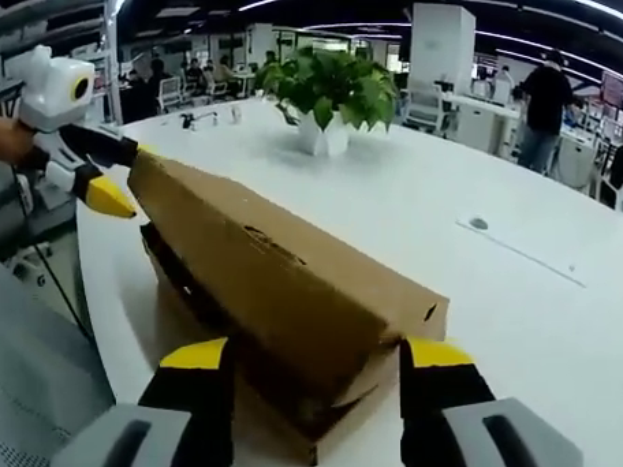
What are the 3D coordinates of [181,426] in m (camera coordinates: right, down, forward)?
(-0.032, 0.049, 0.054)

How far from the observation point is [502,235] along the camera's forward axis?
17.76 inches

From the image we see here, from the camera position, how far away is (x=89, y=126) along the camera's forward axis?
0.232 metres

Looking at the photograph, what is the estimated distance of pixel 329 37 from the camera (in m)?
5.498

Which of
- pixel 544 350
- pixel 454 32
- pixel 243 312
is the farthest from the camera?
pixel 454 32

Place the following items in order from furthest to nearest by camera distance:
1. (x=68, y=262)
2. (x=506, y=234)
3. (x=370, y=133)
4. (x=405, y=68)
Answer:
(x=405, y=68)
(x=68, y=262)
(x=370, y=133)
(x=506, y=234)

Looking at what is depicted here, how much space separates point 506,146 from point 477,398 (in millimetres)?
3600

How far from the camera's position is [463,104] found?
2589 millimetres

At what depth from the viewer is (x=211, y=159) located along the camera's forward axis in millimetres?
741

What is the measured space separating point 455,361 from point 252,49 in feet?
23.074

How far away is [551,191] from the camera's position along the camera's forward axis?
0.640 meters

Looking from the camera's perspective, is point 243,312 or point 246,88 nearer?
point 243,312

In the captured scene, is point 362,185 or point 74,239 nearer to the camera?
point 362,185

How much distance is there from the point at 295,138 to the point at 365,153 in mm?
253

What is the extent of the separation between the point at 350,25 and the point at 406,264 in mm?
6723

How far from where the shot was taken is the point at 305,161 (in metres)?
0.725

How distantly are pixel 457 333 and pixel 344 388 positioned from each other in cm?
25.4

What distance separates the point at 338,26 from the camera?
529.5 cm

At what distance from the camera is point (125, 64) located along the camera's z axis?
14.681ft

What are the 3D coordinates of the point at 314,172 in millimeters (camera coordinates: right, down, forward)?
(8, -141, 659)

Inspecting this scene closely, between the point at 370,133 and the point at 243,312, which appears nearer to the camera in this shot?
the point at 243,312

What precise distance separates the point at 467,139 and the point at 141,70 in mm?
6308

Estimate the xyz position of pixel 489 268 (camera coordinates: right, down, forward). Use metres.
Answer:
(0.272, 0.057, 0.378)
